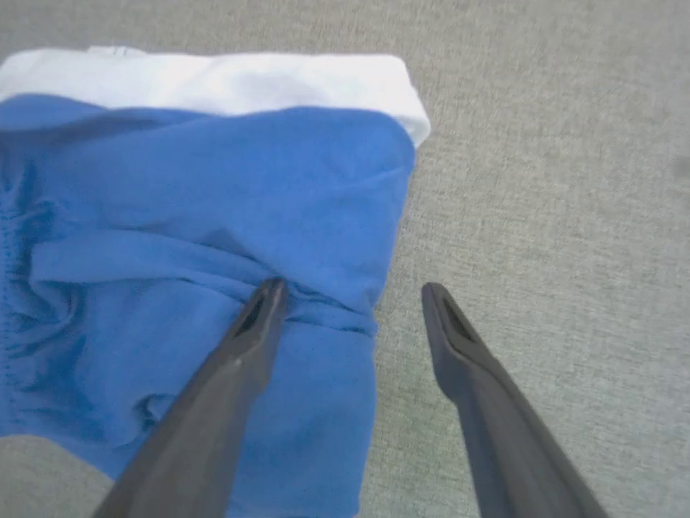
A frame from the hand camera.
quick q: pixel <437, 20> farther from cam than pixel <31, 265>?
Yes
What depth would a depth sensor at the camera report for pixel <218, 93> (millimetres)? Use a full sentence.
The depth of pixel <218, 93> is 111 millimeters.
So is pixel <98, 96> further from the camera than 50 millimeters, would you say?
Yes
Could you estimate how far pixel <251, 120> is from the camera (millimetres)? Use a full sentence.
The picture puts pixel <251, 120> at a depth of 106 millimeters.
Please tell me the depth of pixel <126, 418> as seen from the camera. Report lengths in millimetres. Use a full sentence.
Pixel <126, 418> sits 104 millimeters from the camera.
